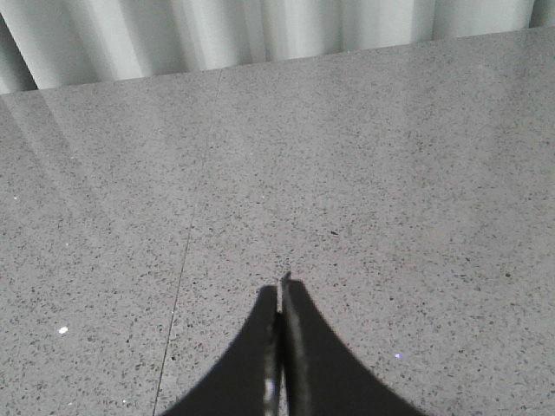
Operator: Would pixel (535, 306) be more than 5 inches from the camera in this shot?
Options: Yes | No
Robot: Yes
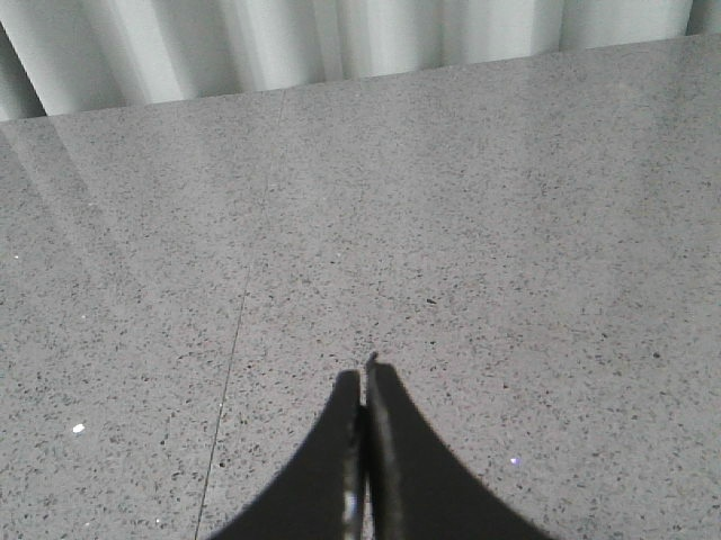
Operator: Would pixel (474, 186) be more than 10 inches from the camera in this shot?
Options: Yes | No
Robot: Yes
